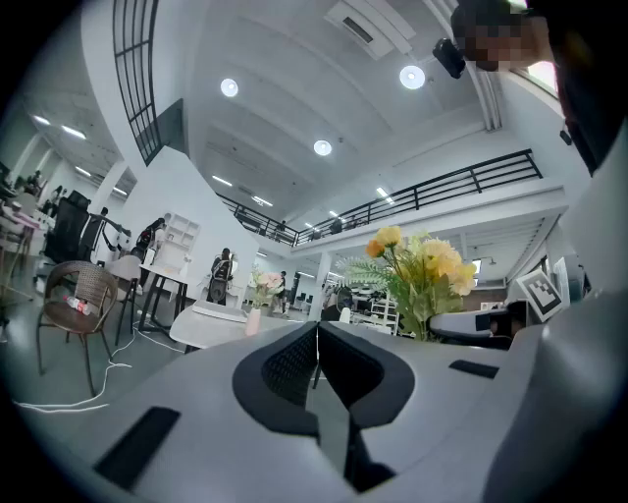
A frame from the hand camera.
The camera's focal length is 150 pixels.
How much more distant than the surface at x=424, y=197 is the surface at x=354, y=155?
Options: 219cm | 48cm | 103cm
219cm
What is the depth value of the surface at x=324, y=216?
Options: 788cm | 493cm | 309cm
788cm
How far off is the surface at x=419, y=197 from whoever took this picture?
Options: 463cm | 265cm
265cm
The surface at x=272, y=194 or the surface at x=396, y=144: which one is farther away from the camera?
Options: the surface at x=396, y=144 | the surface at x=272, y=194
the surface at x=272, y=194
What's the distance from my viewpoint to the surface at x=275, y=146?
Options: 176cm | 353cm | 249cm | 500cm
500cm
